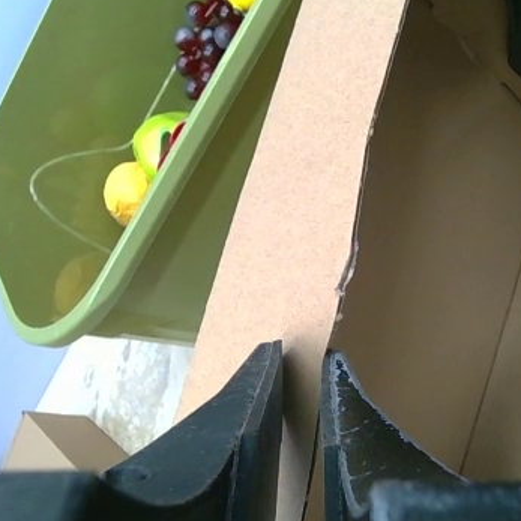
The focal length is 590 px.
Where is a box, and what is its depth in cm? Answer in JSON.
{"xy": [50, 442], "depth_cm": 47.8}
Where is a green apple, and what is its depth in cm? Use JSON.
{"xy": [143, 144], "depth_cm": 44.1}
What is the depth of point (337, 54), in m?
0.156
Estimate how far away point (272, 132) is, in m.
0.165
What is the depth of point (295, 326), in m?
0.139
